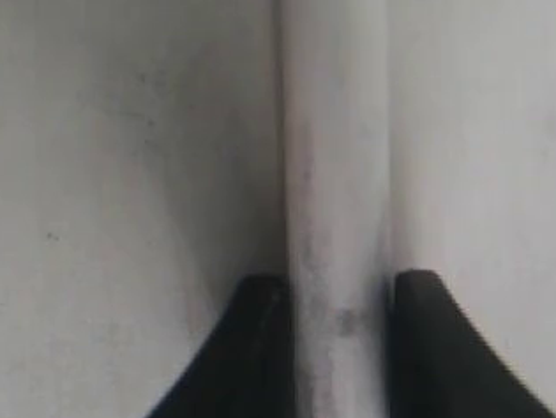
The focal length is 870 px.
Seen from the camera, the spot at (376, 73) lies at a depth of 11.9 cm.
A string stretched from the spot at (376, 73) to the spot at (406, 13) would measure 1.1 cm.
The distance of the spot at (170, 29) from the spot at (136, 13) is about 0.5 cm.
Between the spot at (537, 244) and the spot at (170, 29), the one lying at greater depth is the spot at (537, 244).
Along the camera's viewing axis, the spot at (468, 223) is 13.3 cm out.
